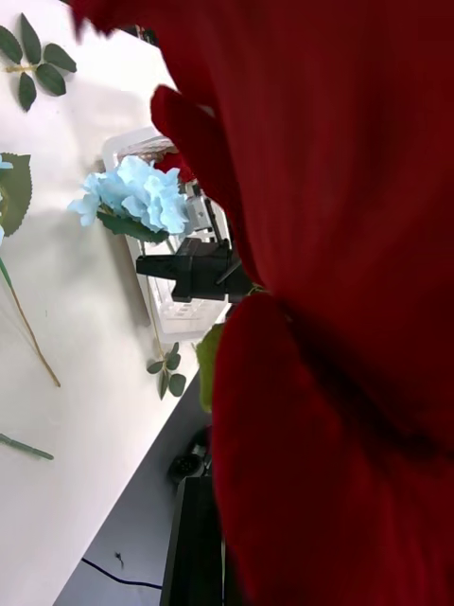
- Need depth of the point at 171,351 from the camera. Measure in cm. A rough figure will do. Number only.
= 76
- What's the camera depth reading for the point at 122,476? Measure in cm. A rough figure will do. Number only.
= 60
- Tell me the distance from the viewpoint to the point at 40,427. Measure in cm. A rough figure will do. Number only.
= 45
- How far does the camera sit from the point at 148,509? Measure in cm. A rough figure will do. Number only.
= 193
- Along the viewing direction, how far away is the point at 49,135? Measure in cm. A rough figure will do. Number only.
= 50
